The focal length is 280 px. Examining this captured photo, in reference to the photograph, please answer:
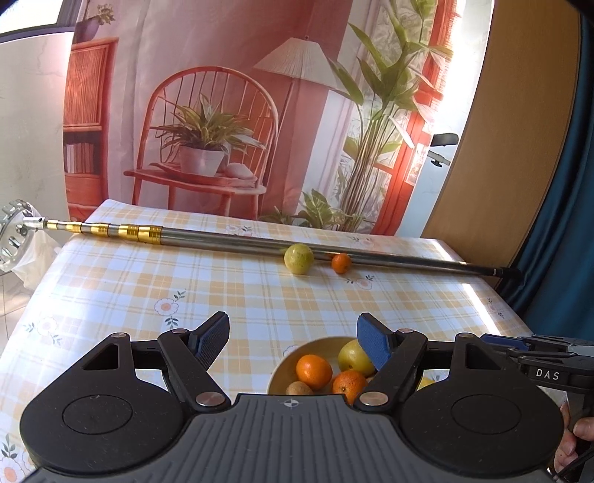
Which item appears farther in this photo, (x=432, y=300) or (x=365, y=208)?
(x=365, y=208)

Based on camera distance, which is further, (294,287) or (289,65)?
(289,65)

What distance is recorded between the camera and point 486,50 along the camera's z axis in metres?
0.494

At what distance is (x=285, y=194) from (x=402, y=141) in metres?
0.425

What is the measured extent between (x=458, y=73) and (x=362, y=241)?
27.65 inches

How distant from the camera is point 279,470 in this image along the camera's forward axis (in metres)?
0.039

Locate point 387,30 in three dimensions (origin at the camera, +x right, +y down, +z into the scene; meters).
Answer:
(0.287, -0.652, 0.593)

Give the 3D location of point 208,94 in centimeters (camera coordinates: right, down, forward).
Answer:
(-23.3, -43.7, 66.8)

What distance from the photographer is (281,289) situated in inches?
16.17

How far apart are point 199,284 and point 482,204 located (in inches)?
30.57

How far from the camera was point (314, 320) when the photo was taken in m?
0.370

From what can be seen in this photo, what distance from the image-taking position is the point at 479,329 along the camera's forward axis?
418mm

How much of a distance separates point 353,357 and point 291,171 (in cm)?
67.0

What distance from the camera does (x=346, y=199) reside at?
0.897 meters

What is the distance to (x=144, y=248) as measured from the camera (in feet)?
1.332

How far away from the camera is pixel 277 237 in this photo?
0.539 m

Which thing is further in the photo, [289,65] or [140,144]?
[140,144]

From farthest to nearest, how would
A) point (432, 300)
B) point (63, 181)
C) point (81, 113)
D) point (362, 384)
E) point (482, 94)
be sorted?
point (63, 181), point (81, 113), point (482, 94), point (432, 300), point (362, 384)

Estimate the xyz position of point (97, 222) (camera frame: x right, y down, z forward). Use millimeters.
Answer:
(-335, -48, 393)

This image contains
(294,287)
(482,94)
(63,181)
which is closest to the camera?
(294,287)

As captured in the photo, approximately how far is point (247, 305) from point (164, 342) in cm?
28.0

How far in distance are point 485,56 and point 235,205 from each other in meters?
0.932

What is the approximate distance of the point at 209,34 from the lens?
566mm
